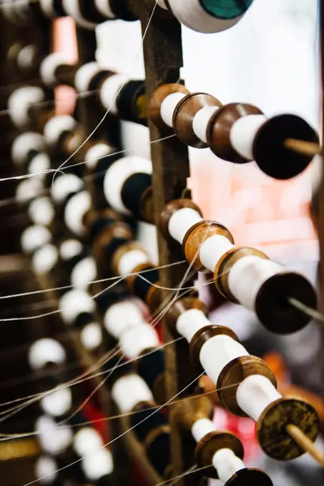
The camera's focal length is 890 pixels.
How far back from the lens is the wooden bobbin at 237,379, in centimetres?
70.4 cm, roughly.
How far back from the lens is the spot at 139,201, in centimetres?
89.4 cm, roughly.
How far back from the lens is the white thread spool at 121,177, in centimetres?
92.1 cm, roughly.
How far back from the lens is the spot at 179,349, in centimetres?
85.0 cm, roughly.
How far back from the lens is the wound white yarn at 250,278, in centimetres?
63.6 cm, roughly.
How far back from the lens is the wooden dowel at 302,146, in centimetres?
60.3 cm, roughly.
